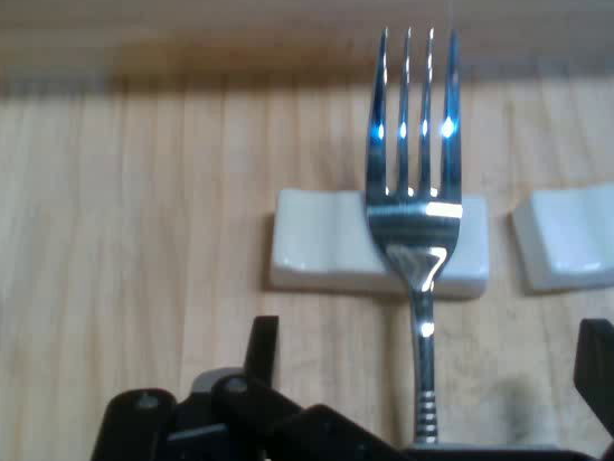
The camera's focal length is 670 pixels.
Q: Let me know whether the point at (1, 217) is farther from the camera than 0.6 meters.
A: No.
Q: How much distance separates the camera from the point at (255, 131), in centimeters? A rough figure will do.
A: The camera is 27 centimeters from the point at (255, 131).
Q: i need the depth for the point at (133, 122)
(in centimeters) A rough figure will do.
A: Depth: 27 centimeters.
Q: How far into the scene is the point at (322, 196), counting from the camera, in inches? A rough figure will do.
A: Somewhere near 9 inches.
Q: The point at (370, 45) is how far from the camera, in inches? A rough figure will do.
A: Approximately 10 inches.
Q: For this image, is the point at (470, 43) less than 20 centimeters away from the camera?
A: No.
